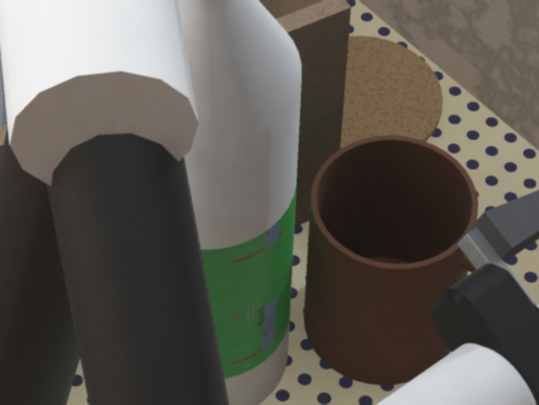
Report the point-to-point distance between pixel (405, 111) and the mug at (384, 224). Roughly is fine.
Roughly 4 inches.
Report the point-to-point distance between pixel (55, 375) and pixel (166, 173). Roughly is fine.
Roughly 6 inches.
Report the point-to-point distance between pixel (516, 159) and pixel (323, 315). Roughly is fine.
Roughly 7 inches.
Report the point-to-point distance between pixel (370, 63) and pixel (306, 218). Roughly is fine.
Roughly 5 inches.
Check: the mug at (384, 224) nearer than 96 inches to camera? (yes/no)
Yes.
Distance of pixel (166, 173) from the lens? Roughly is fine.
Roughly 25 inches.
